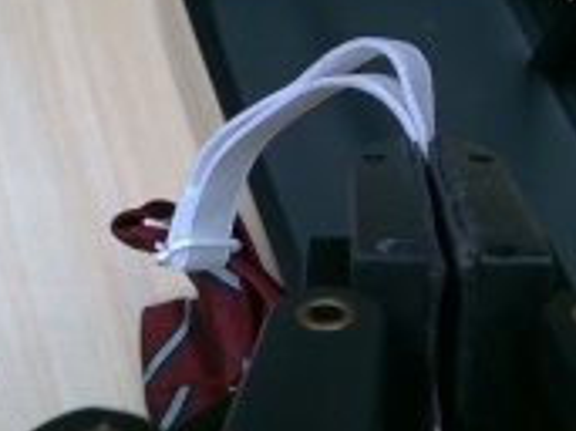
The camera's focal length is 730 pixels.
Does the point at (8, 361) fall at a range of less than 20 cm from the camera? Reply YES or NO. NO
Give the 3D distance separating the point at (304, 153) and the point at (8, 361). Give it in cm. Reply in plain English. My estimate is 13.7 cm.
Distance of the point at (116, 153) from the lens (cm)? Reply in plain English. The camera is 30.7 cm from the point at (116, 153).
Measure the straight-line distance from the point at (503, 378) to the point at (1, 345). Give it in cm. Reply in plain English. That's roughly 24.6 cm.
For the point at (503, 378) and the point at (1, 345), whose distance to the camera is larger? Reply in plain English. The point at (1, 345), I'd say.
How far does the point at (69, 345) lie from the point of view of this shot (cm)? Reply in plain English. Close to 28.6 cm.
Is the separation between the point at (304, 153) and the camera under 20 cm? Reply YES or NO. NO
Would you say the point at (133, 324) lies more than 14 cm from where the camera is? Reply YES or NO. YES
